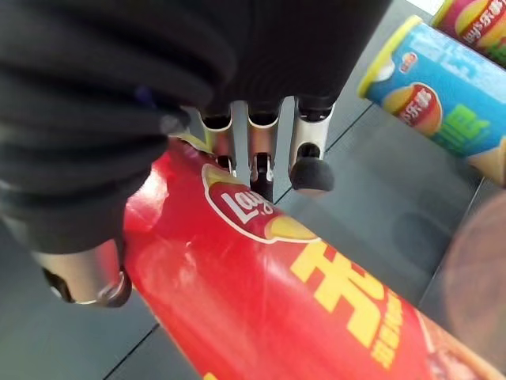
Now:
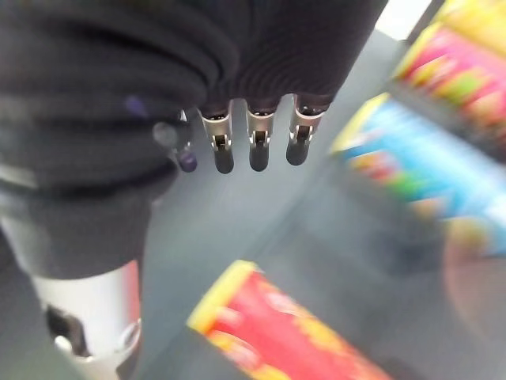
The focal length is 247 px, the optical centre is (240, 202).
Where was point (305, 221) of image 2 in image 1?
hidden
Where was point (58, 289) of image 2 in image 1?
on the gripper
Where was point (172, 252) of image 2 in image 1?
hidden
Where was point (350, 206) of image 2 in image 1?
[372, 175]
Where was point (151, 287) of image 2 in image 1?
hidden
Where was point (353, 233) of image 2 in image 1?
[374, 206]
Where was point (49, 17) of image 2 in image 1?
on the gripper
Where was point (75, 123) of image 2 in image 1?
on the gripper
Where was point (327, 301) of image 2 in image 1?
hidden
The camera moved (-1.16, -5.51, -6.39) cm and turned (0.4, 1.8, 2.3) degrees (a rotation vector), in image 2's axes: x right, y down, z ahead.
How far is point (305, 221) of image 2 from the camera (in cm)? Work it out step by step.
Match in image 1: hidden, so can't triangulate
Depth by eye ≈ 44.2 cm
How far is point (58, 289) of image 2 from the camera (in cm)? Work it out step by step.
Match in image 1: it moves with the camera, so can't triangulate
Depth by eye ≈ 6.6 cm
